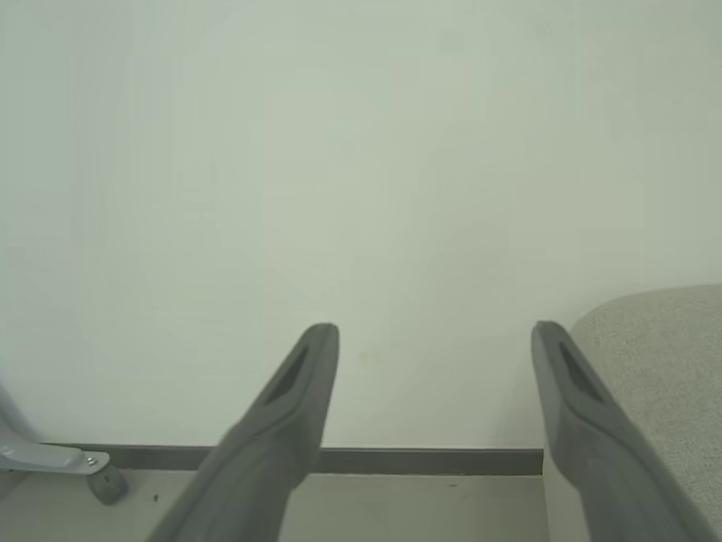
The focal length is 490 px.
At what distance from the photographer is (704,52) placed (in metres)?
0.41

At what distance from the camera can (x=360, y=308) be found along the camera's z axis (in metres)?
0.62

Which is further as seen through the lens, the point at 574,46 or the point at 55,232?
the point at 55,232

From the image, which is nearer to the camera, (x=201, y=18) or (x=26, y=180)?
(x=201, y=18)

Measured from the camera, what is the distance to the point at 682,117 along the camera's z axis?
1.418 feet

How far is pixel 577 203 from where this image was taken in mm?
493

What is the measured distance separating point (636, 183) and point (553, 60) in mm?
148

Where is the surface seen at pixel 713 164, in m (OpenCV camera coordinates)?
(0.347, -0.109, 0.437)

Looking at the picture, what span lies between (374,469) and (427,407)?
0.15 metres

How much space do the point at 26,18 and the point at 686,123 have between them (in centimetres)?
68.4

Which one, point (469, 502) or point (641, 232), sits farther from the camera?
point (469, 502)

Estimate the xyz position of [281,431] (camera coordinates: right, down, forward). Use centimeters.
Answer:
(-1.3, 2.7, 8.5)

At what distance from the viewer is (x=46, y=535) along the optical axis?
0.76 meters

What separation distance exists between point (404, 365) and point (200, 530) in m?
0.58

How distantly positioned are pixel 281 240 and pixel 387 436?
31.7 centimetres

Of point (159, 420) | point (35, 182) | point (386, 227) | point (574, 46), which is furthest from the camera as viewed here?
point (159, 420)

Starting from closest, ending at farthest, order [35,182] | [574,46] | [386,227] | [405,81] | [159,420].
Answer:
[574,46] → [405,81] → [386,227] → [35,182] → [159,420]

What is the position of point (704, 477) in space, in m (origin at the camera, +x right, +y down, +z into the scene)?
(0.193, 0.116, 0.233)

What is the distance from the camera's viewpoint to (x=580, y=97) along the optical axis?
45.6 centimetres

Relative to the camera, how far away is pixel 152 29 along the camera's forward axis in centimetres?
55.6

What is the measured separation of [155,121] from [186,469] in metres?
0.54

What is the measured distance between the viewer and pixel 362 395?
2.227 ft

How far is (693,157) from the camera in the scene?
0.44 metres
